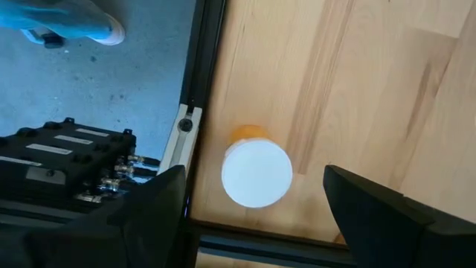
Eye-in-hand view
(1) What is the Euclidean distance from the gripper fingertips to the white cap?
Solution: The gap between the jaw tips and the white cap is about 3.9 centimetres.
